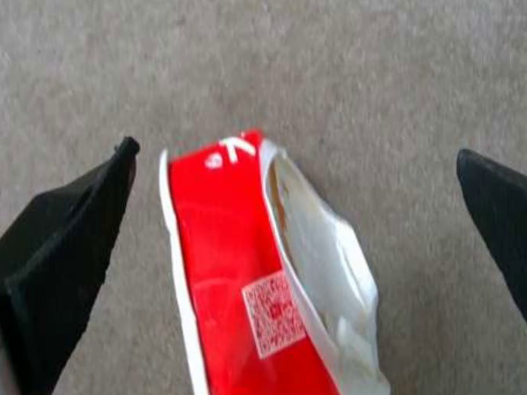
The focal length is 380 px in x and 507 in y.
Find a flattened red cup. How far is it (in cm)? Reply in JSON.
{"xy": [246, 275], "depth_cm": 16.9}
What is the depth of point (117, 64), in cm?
24.1
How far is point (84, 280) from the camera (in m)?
0.090
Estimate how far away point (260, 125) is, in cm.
22.4
